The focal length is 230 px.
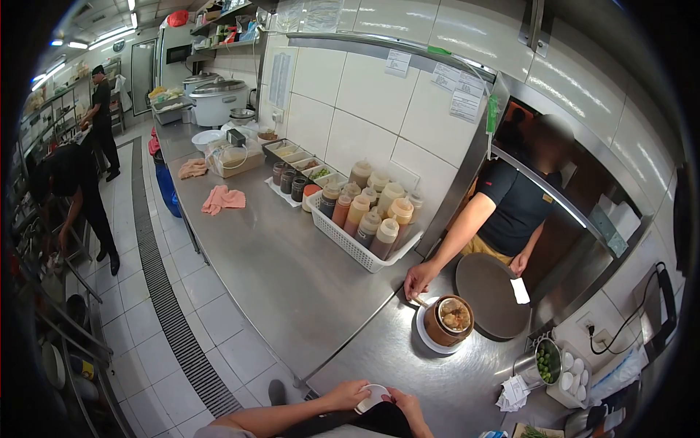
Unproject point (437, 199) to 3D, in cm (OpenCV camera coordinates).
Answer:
(28.1, -6.7, 68.6)

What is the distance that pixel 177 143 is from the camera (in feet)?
6.811

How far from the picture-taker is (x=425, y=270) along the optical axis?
24.77 inches

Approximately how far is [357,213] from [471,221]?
40.1 cm

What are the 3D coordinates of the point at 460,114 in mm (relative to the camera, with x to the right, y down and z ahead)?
(310, -298, 527)

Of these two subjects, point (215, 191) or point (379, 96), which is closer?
point (379, 96)

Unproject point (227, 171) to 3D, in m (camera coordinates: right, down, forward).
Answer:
(-0.548, -0.214, 0.875)

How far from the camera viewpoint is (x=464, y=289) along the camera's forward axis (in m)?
0.747

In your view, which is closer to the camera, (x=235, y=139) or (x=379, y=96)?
(x=379, y=96)

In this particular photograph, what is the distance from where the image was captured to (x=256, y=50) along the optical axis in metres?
0.974

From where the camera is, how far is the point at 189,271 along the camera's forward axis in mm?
1342

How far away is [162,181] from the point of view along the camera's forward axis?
136.3 cm

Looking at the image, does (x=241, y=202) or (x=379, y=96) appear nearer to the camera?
(x=379, y=96)

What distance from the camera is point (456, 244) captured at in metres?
0.659

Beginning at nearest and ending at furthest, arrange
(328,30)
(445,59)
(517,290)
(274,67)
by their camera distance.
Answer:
(445,59), (328,30), (517,290), (274,67)

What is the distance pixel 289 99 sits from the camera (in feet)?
3.209

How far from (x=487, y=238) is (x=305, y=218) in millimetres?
782

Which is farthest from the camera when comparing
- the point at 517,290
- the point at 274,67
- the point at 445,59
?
the point at 274,67

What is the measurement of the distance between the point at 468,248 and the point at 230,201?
1.038 m

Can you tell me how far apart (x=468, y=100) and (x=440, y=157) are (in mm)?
201

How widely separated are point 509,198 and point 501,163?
0.510 feet

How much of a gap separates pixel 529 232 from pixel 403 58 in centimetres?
89.9

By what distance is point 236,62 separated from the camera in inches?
65.68
